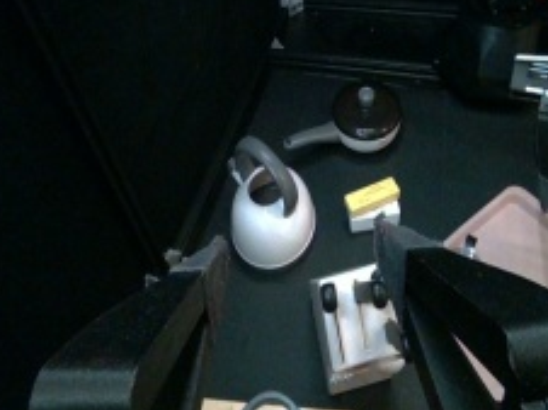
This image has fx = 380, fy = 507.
Query: With the camera turned upside down around its lens axis, which side of the kettle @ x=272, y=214 would the yellow block @ x=384, y=192 be on, right or left?
Result: left
Query: When passing the kettle over to the yellow block @ x=384, y=192, does the object travel rightward in the photo?
Result: yes
